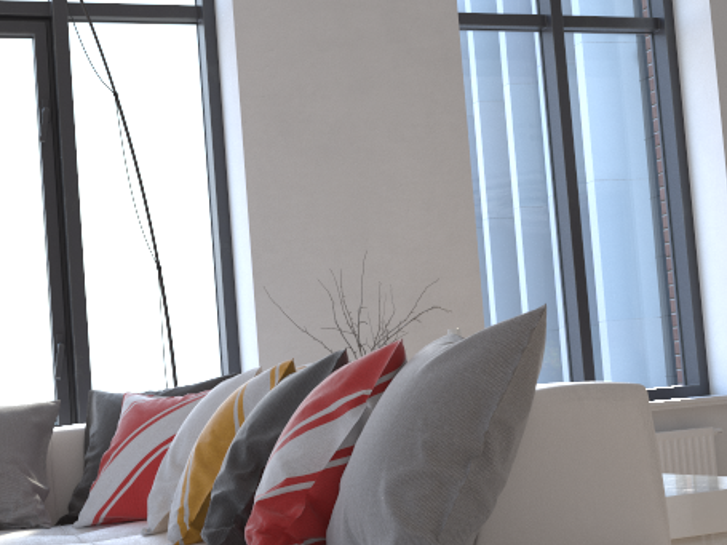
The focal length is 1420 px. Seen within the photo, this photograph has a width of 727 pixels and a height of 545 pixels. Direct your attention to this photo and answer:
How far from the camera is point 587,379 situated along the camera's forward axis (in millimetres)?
6631

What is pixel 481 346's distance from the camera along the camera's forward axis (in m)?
2.23

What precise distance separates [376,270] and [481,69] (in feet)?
4.36

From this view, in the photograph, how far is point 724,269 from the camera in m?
6.64

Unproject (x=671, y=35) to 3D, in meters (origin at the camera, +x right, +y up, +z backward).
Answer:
(1.54, 1.18, -6.97)

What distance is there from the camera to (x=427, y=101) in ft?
20.3

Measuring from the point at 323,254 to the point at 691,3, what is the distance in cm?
232

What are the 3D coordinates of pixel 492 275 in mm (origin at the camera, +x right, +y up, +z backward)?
(613, -15, -6683)

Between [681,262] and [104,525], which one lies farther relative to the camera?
[681,262]

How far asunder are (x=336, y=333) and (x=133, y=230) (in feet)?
3.31

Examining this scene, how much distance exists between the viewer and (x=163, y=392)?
15.1 ft

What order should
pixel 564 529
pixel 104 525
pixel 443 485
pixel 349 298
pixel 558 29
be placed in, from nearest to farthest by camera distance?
pixel 443 485 < pixel 564 529 < pixel 104 525 < pixel 349 298 < pixel 558 29

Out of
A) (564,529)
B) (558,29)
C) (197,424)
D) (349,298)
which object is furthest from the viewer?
(558,29)

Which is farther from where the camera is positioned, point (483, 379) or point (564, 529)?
point (564, 529)

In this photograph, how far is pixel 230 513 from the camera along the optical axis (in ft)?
9.55

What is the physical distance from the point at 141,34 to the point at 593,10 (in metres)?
2.23

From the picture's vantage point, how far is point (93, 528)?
4247 mm

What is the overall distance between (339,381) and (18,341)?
3.69 m

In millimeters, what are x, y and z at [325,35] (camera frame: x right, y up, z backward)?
(-158, 1003, -6072)

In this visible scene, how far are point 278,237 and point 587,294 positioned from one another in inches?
63.7

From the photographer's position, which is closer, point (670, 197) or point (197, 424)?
point (197, 424)

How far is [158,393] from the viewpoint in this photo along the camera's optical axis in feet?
15.1

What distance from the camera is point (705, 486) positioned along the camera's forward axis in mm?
2763
